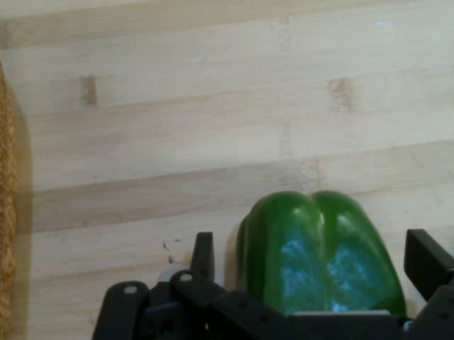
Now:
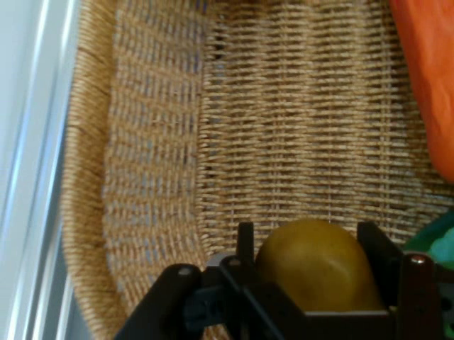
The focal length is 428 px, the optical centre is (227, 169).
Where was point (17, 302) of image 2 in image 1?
out of view
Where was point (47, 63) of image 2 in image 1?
out of view
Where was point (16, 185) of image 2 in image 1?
out of view
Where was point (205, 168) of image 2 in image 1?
out of view
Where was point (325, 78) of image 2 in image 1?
out of view
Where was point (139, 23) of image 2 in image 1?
out of view
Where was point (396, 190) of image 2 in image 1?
out of view
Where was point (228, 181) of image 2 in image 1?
out of view
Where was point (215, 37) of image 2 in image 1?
out of view
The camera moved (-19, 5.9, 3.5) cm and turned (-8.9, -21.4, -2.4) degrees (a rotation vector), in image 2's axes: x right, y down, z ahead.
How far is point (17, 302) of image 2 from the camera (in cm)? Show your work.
Match in image 1: out of view, so can't triangulate
Depth: about 33.5 cm
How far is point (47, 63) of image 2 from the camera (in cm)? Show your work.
Match in image 1: out of view, so can't triangulate
Depth: about 36.7 cm
